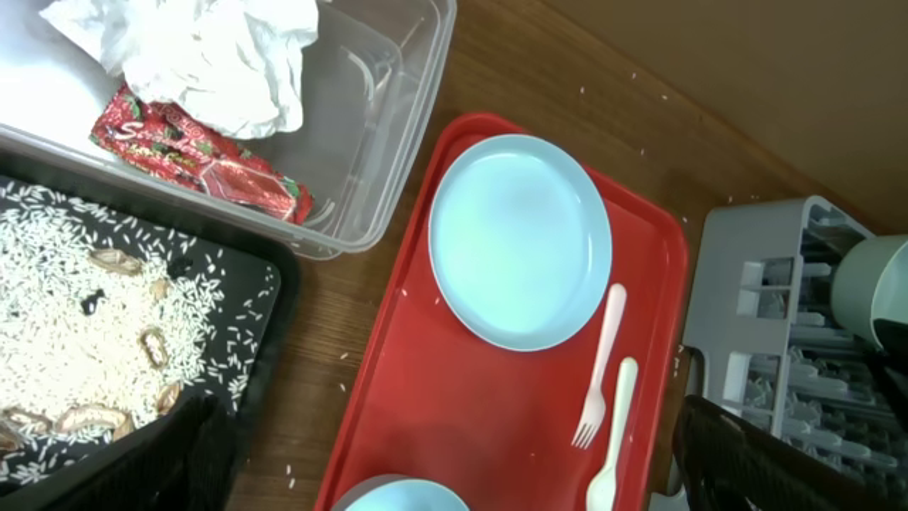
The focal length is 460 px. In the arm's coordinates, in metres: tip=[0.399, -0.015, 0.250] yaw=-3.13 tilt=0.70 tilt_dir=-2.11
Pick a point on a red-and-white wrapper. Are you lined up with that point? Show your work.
Red-and-white wrapper: pixel (200, 148)
Going straight down, the gripper lands at: (306, 342)
Gap right in the image ≈ -0.076 m
Gap up in the image ≈ 0.129 m
Image right, in the arm's axes = (cos(yaw), sin(yaw)) = (cos(-3.13), sin(-3.13)) = (-1.000, -0.012)
Image up, in the arm's axes = (-sin(yaw), cos(yaw)) = (0.012, -1.000)
Move = gap right * image right + gap up * image up = -0.076 * (-1.000, -0.012) + 0.129 * (0.012, -1.000) = (0.078, -0.128) m
Goal = tip + move = (0.399, -0.015) + (0.078, -0.128) = (0.477, -0.143) m
Length of the move = sqrt(0.078^2 + (-0.128)^2) = 0.150 m
Lined up (within 0.02 m)? 0.150 >= 0.02, so no
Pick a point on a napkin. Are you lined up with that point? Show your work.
Napkin: pixel (214, 58)
Going straight down, the gripper lands at: (306, 342)
Gap right in the image ≈ -0.068 m
Gap up in the image ≈ 0.177 m
Image right, in the arm's axes = (cos(yaw), sin(yaw)) = (cos(-3.13), sin(-3.13)) = (-1.000, -0.012)
Image up, in the arm's axes = (-sin(yaw), cos(yaw)) = (0.012, -1.000)
Move = gap right * image right + gap up * image up = -0.068 * (-1.000, -0.012) + 0.177 * (0.012, -1.000) = (0.070, -0.176) m
Goal = tip + move = (0.399, -0.015) + (0.070, -0.176) = (0.469, -0.191) m
Length of the move = sqrt(0.070^2 + (-0.176)^2) = 0.189 m
Lined up (within 0.02 m)? 0.189 >= 0.02, so no
